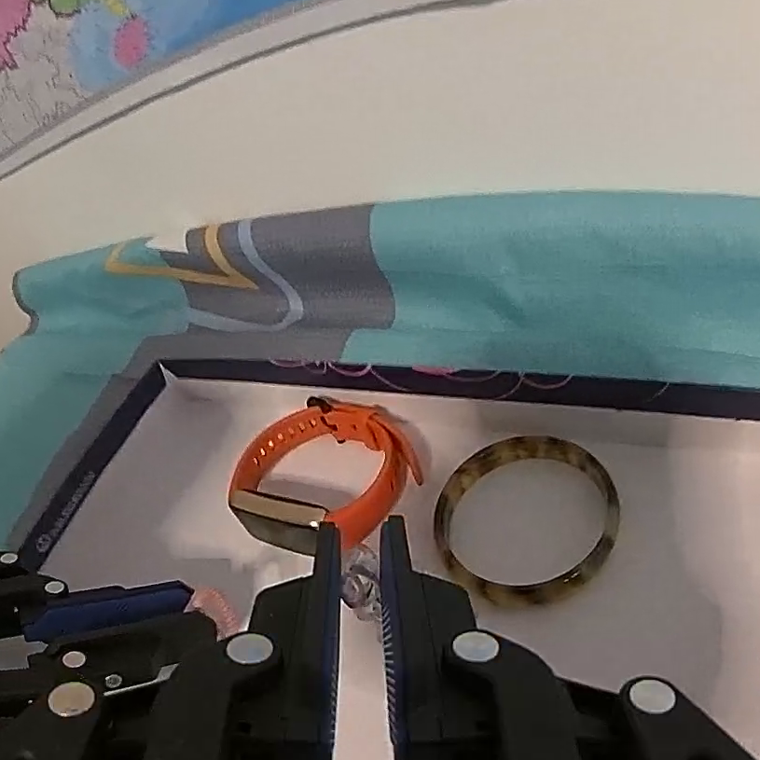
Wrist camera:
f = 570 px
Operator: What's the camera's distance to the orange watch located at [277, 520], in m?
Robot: 0.191
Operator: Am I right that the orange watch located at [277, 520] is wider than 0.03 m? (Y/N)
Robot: Y
